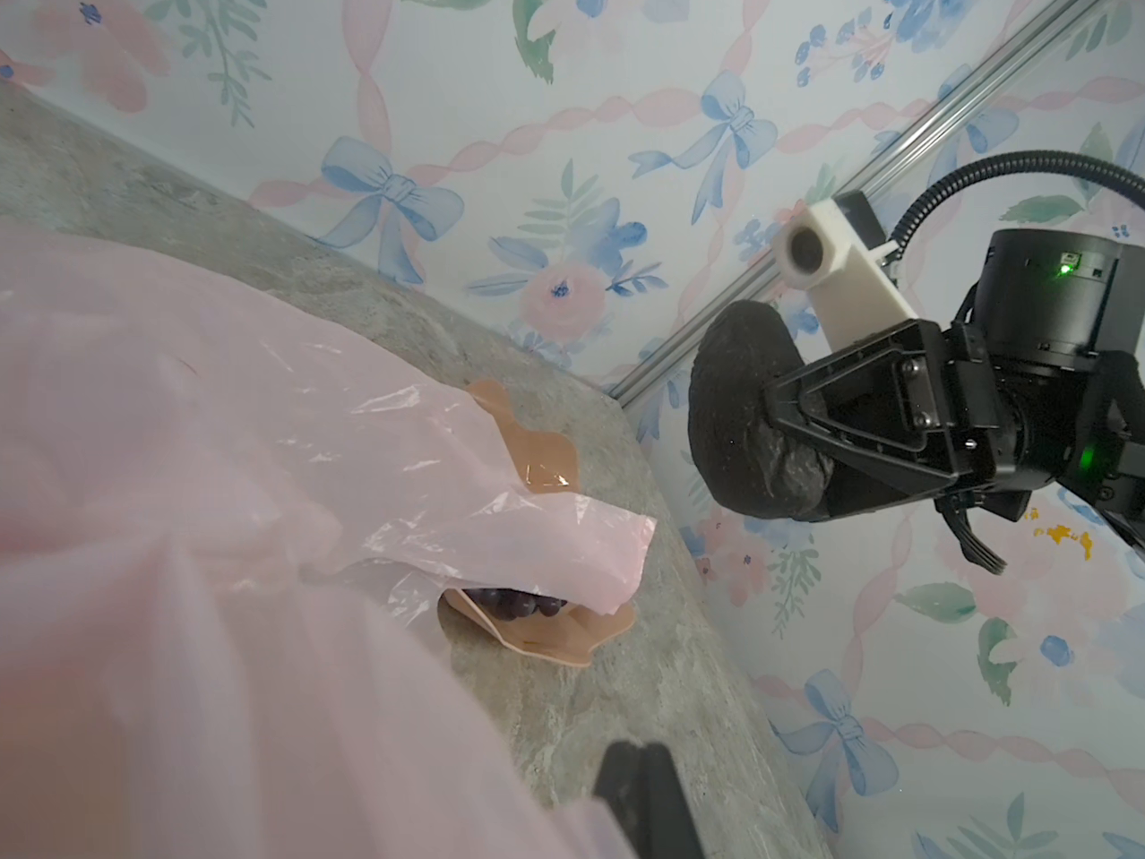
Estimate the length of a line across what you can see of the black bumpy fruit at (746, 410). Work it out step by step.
Real span ≈ 8.5 cm
Edges: (719, 314), (778, 518)
Apparent span = √((778 − 719)² + (518 − 314)²) = 212 px
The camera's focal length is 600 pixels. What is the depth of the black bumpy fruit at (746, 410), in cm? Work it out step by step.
Distance = focal length × real span ÷ apparent span = 600 × 8.5 ÷ 212 = 24.1 cm
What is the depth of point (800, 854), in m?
0.65
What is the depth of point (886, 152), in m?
0.87
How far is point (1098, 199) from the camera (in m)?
0.74
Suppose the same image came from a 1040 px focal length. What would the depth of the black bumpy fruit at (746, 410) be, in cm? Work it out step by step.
Distance = focal length × real span ÷ apparent span = 1040 × 8.5 ÷ 212 = 41.7 cm
